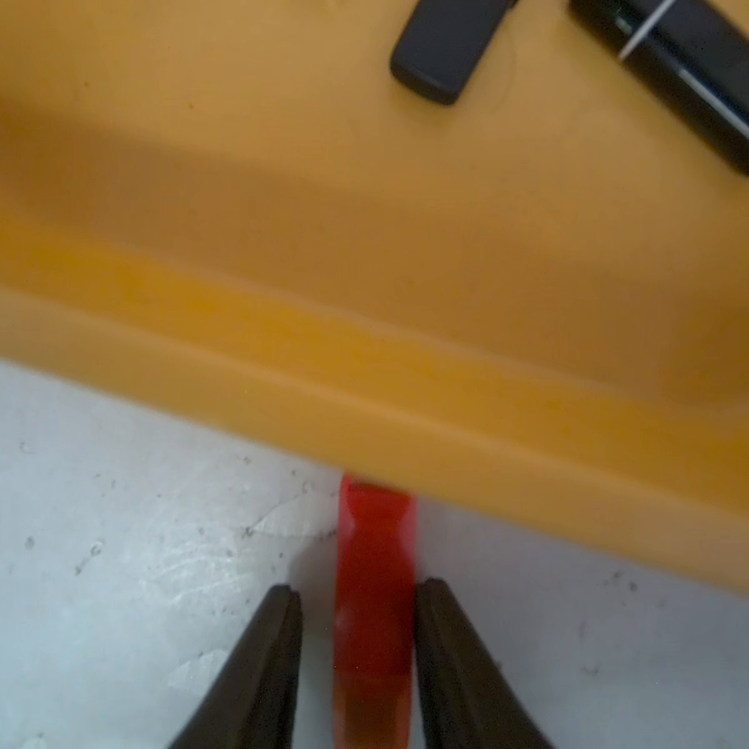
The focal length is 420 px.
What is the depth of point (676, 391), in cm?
9.2
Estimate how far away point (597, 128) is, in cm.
9.5
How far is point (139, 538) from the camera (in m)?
0.101
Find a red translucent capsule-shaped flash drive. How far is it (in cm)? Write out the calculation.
Position in the image: (374, 568)
Endpoints: (335, 612), (413, 613)
Span in pixels = √((413 - 335)² + (613 - 612)²) = 78 px
True span ≈ 1.6 cm
Distance = focal length × true span / span in pixels = 420 × 1.6 / 78 = 8.6 cm
